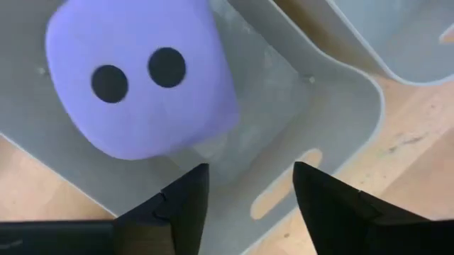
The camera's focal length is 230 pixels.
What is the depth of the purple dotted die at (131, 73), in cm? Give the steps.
Physical size ≈ 7.6 cm
Endpoints: (56, 90), (222, 54)
Size in the image = √((222 − 56)² + (90 − 54)²) = 170 px
Depth = focal length × physical size ÷ size in the image = 230 × 7.6 ÷ 170 = 10.3 cm
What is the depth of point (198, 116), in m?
0.110
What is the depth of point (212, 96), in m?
0.107
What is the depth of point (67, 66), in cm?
9.9
